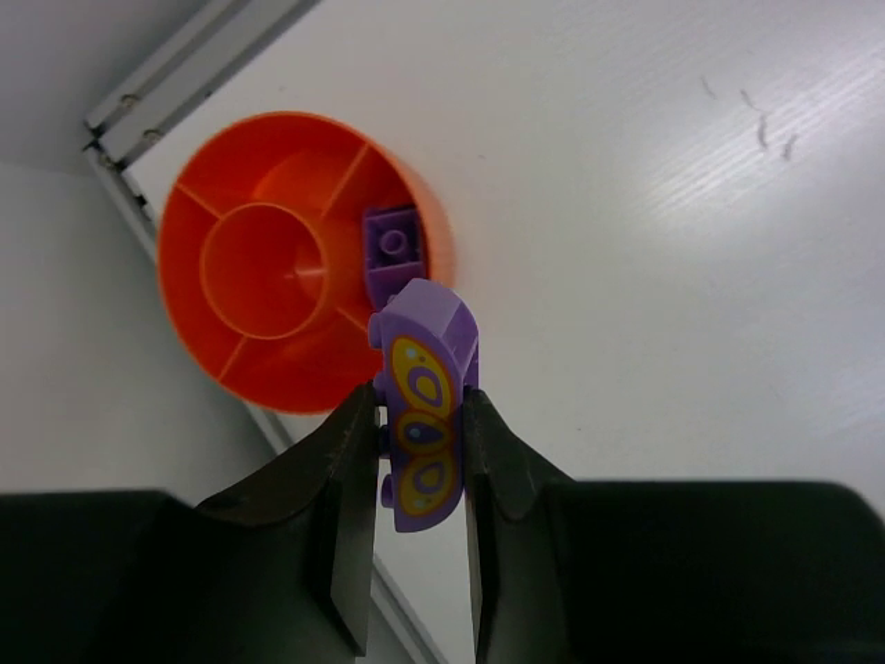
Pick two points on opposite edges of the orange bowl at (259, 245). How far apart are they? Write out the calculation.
True size: about 14.8 cm
Edge pixels: (201, 364), (382, 148)
Apparent size = sqrt((382 - 201)^2 + (364 - 148)^2) = 282 px
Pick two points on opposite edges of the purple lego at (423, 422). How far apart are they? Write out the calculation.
True size: about 6.6 cm
Edge pixels: (423, 280), (423, 529)
Apparent size = 529 - 280 = 249 px
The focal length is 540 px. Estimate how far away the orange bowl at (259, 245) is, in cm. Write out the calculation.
Depth = focal length * true size / apparent size = 540 * 14.8 / 282 = 28.3 cm
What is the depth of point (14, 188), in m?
0.378
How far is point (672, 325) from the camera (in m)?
0.326
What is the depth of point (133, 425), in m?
0.365
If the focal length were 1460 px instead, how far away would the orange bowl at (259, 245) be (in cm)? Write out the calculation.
Depth = focal length * true size / apparent size = 1460 * 14.8 / 282 = 76.6 cm
